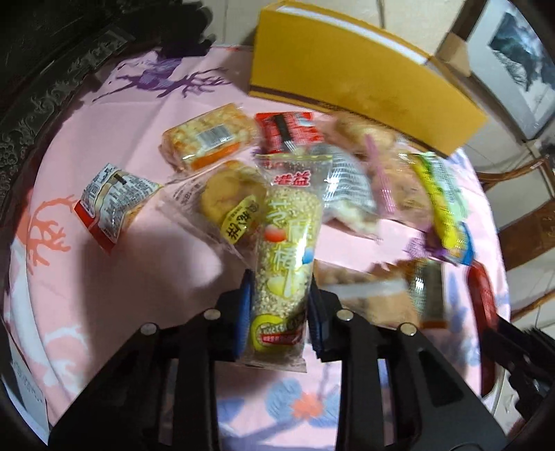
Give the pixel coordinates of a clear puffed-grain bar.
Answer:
(284, 257)

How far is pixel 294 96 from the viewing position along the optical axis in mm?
230

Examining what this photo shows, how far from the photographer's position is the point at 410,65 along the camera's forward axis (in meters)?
0.149

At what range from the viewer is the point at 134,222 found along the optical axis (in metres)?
0.149

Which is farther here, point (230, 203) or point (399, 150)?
point (399, 150)

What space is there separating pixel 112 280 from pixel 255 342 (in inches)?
4.87

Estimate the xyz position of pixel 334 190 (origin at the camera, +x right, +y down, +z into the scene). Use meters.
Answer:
(0.040, -0.021, 0.144)

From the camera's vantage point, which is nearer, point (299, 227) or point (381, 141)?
point (299, 227)

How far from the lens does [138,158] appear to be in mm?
174

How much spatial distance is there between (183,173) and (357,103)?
0.212 meters

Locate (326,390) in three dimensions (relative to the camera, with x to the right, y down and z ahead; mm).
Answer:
(37, 128, 119)

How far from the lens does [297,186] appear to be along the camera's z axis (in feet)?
0.434

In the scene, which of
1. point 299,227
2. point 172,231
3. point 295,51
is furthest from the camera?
point 295,51

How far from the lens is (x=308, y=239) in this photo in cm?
10.1

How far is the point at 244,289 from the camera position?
0.097m

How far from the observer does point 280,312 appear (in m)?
0.093

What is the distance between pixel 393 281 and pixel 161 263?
0.170 meters
